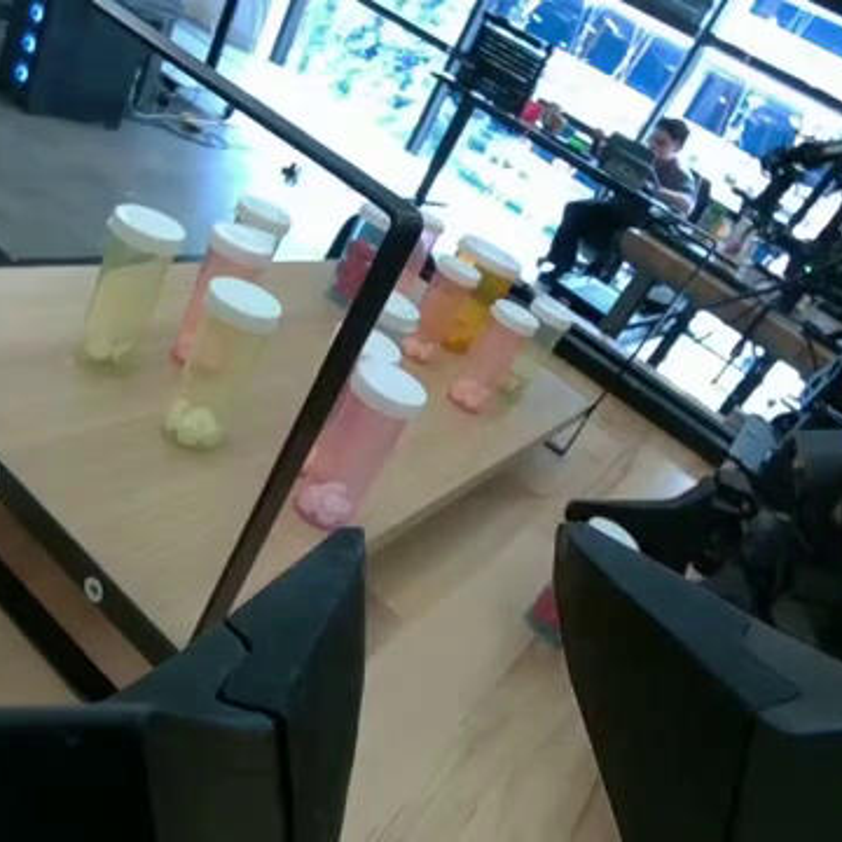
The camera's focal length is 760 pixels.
In the gripper's own frame, what is the left/right and up/down move toward the white round cap @ <239, 242>, in centimetres? No need to be exact. -> That's 7 centimetres to the left and 2 centimetres up.
Estimate the vertical offset, in the gripper frame, from the end-effector axis to the bottle @ <146, 237>. Answer in centimetres. No need to be exact. -> Shift 3 centimetres up to line up.
Is the bottle @ <146, 237> to the gripper's left or to its right? -> That's left.
